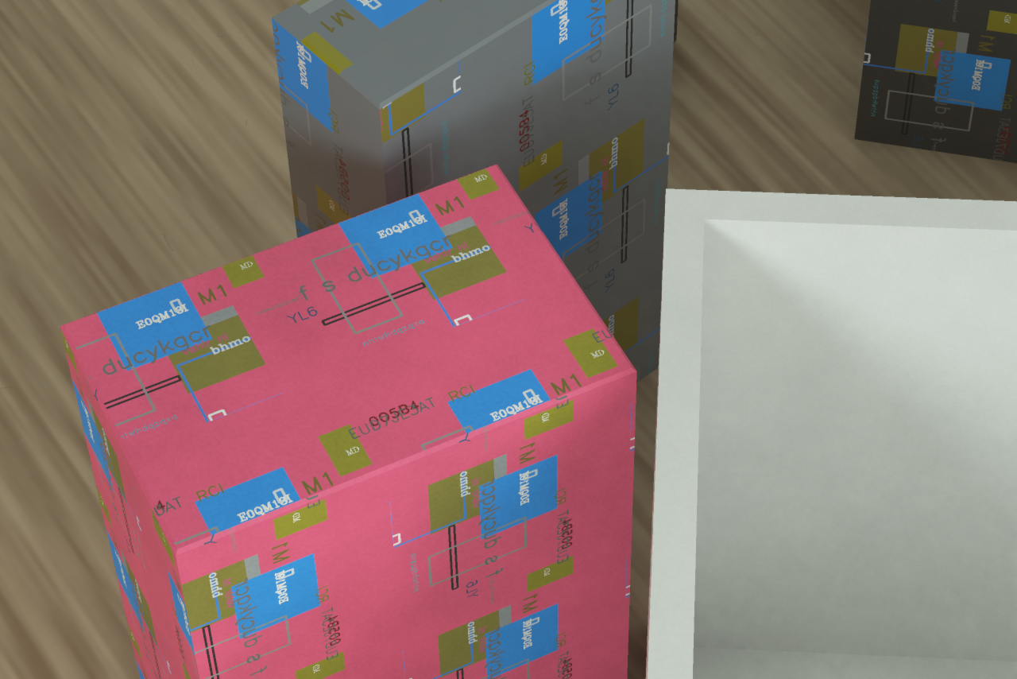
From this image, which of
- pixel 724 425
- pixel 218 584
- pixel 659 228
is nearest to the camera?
pixel 218 584

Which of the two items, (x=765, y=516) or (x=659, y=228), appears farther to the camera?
(x=659, y=228)

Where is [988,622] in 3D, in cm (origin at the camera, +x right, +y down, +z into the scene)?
(12.3, 7.2, 68.8)

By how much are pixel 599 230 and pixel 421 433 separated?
6.38 inches

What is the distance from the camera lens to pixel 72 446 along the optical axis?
755mm

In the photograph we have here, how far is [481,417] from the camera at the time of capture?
21.78 inches

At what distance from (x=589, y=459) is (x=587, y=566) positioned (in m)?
0.040

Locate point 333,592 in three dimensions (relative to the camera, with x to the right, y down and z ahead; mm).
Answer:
(-37, 53, 568)

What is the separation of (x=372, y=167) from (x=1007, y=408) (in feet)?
0.514

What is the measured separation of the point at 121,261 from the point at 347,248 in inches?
9.05

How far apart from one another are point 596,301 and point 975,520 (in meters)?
0.124

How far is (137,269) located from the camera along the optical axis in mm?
797

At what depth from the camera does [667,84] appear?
0.680 meters

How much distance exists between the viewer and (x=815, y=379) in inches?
24.29

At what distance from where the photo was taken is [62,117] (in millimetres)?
837

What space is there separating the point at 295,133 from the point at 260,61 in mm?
209

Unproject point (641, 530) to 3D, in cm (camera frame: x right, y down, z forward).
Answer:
(3.6, 5.2, 73.4)

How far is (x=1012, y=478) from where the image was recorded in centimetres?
64.1

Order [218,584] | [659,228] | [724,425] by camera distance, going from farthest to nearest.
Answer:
[659,228] → [724,425] → [218,584]

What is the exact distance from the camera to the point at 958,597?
0.680 m

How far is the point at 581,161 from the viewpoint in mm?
674

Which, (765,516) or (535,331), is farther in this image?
(765,516)
